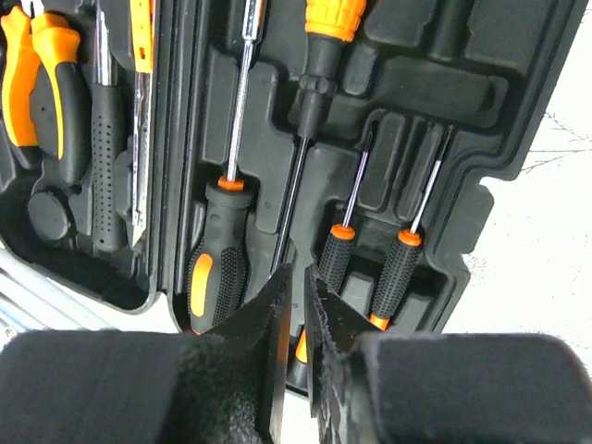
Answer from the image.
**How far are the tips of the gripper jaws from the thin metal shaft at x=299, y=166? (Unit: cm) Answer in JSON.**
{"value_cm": 5.0}

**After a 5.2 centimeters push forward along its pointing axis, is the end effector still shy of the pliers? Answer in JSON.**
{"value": true}

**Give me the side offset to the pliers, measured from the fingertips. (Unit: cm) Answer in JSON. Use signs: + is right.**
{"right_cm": -13.9}

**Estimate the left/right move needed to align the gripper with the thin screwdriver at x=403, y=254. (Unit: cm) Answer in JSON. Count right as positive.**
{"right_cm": 4.8}

